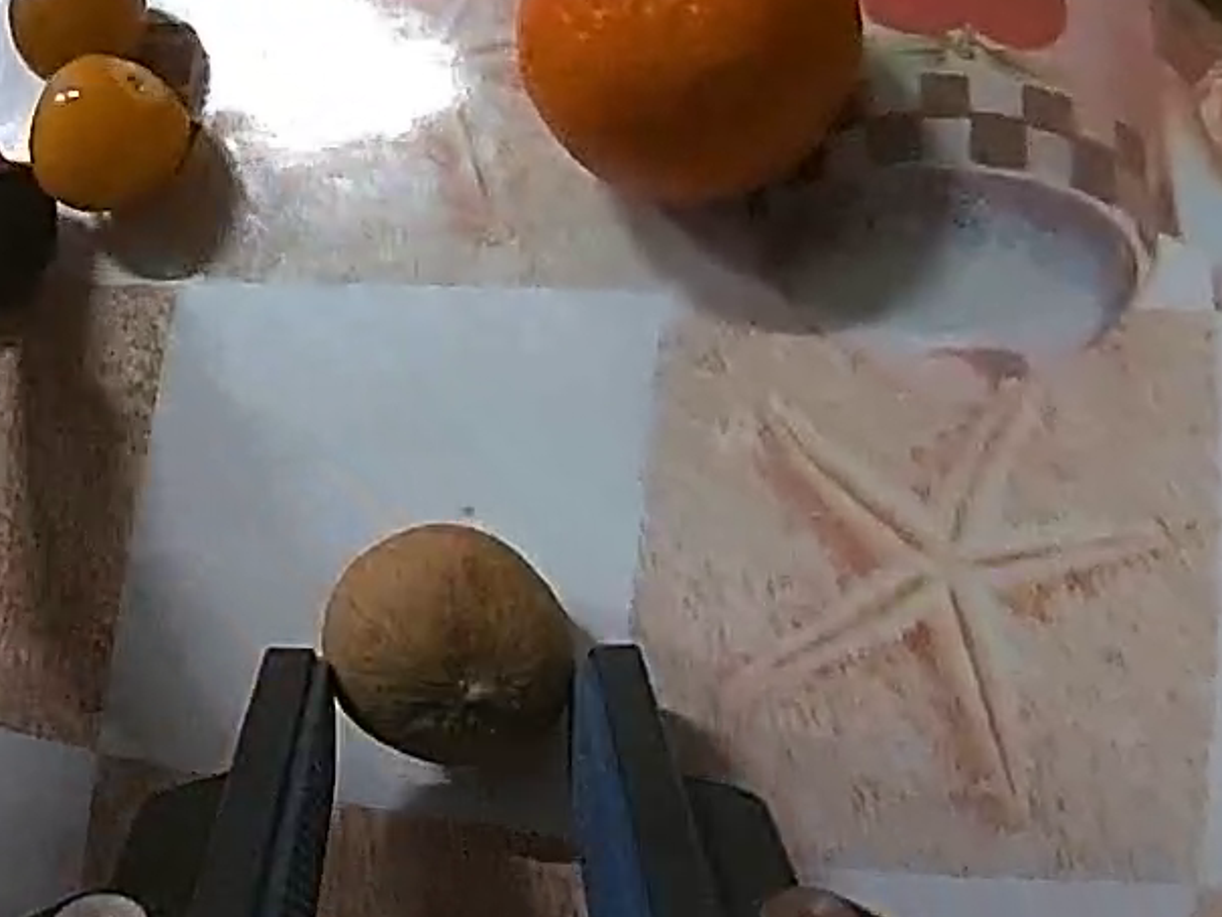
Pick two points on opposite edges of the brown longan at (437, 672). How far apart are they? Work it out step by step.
Real size ≈ 2.3 cm
Edges: (398, 751), (503, 541)
Size in pixels = √((503 − 398)² + (751 − 541)²) = 235 px
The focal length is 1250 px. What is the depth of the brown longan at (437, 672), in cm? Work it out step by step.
Distance from the camera = focal length × real size / size in pixels = 1250 × 2.3 / 235 = 12.2 cm
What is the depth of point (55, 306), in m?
0.172
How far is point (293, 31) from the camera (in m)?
0.172
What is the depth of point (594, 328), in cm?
14.5
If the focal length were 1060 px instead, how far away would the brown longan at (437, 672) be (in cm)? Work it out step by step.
Distance from the camera = focal length × real size / size in pixels = 1060 × 2.3 / 235 = 10.4 cm
